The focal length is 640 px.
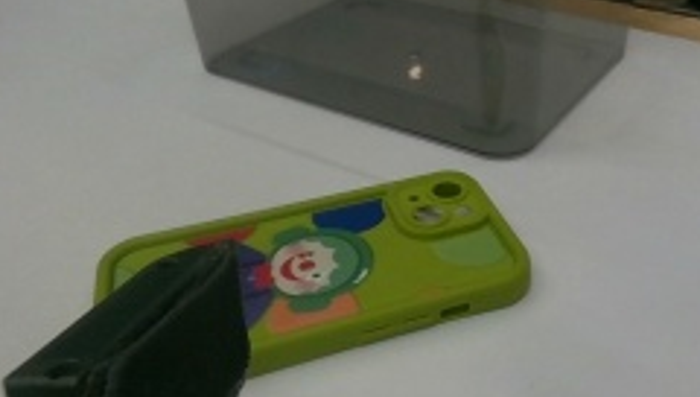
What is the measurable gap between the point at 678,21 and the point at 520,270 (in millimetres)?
298

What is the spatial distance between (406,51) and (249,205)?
10.1 cm

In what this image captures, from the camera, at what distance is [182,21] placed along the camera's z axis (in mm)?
488

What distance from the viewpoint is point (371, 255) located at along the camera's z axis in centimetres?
23.7

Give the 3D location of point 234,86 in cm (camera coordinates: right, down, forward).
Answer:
(-6.5, -6.5, 39.2)

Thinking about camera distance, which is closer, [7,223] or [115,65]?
[7,223]

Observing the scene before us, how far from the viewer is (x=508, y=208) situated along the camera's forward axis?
0.879ft

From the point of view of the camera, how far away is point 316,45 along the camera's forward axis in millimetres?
335

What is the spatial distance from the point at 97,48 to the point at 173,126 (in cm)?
14.1

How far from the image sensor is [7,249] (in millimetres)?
283

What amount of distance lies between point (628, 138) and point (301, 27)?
174mm

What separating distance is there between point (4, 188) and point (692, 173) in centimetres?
32.0

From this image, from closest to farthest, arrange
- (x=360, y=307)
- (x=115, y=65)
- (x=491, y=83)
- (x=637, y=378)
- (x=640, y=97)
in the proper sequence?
(x=637, y=378), (x=360, y=307), (x=491, y=83), (x=640, y=97), (x=115, y=65)

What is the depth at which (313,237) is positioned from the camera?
0.250 m

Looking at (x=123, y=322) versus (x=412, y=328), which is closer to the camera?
(x=123, y=322)

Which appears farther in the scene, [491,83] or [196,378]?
[491,83]

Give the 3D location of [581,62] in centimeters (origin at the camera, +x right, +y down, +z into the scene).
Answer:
(11.9, -7.0, 31.6)

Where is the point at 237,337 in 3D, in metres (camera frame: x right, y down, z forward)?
(-0.015, 0.019, 0.089)

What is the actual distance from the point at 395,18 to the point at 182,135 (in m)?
0.130

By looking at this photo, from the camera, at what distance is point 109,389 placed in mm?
64

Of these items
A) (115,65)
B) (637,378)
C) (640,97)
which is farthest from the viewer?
(115,65)

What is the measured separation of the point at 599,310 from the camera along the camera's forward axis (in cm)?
21.4

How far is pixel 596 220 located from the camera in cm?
25.5
